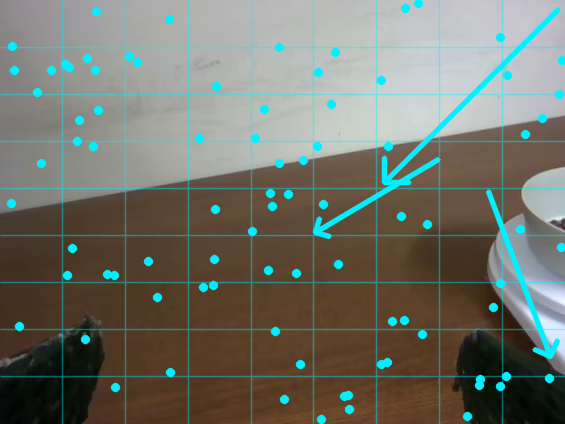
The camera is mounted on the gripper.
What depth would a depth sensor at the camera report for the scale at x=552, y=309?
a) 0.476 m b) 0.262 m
b

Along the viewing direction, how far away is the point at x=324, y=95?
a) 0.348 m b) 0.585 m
b

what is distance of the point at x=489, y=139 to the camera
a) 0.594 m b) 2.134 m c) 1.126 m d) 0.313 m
a

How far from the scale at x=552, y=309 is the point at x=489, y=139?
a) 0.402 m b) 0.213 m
a

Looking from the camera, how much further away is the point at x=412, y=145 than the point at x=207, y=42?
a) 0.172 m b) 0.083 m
b

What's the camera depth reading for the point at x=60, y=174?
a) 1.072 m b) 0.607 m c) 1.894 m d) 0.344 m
b

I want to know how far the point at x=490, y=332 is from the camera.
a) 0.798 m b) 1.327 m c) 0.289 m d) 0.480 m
c

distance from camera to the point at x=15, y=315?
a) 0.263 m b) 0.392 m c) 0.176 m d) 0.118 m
b

